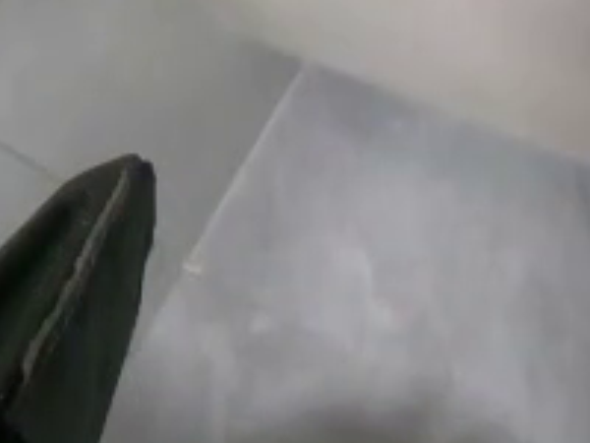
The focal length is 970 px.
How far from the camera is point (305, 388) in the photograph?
0.906 metres

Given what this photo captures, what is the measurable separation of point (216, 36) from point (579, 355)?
1.459ft

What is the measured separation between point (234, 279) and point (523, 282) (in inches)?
11.66

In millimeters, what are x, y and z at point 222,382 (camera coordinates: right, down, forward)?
(-64, 154, 950)

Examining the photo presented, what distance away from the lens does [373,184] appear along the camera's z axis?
36.97 inches

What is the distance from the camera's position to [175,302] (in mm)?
1002

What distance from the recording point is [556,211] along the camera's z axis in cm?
84.1

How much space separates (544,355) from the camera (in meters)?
0.807

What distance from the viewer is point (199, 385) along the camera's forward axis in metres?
0.962

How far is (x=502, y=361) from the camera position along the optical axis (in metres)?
0.823

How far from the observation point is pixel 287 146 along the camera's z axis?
3.275 ft

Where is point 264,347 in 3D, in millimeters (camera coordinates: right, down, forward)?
(-25, 120, 939)

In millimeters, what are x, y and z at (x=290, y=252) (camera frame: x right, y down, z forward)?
(0, 30, 959)

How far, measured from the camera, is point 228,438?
3.047 feet
